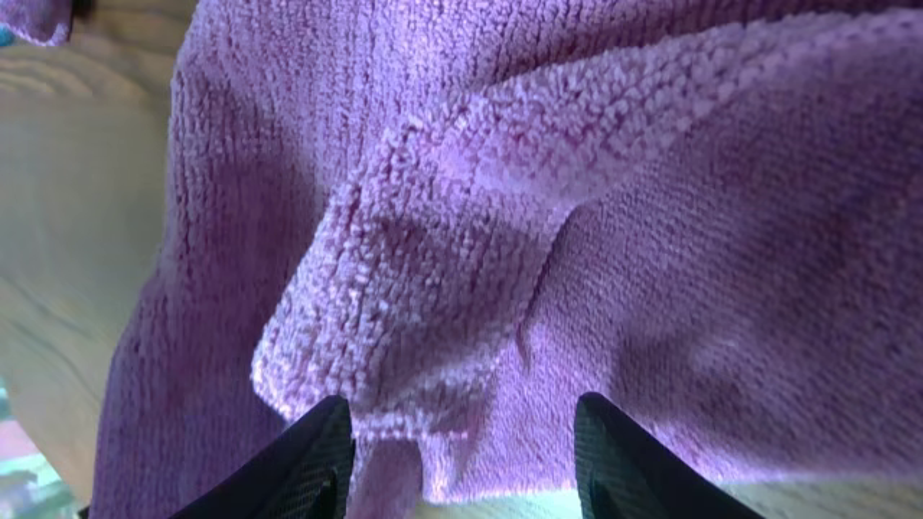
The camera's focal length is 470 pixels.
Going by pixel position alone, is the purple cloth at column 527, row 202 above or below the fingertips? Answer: The purple cloth at column 527, row 202 appears above the fingertips in the picture.
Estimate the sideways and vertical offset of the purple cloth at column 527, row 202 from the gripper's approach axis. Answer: Shift 16 millimeters right and 39 millimeters up.
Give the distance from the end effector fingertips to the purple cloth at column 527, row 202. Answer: I estimate 51 millimeters.
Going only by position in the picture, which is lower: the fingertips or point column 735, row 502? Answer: Point column 735, row 502 is lower in the picture.
